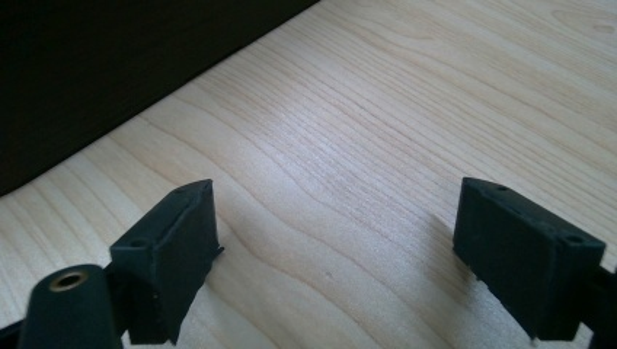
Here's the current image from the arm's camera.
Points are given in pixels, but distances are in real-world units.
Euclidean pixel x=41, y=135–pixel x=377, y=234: 0.117 metres.
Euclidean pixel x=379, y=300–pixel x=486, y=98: 0.096 metres.
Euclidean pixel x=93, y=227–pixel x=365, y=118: 0.105 metres.
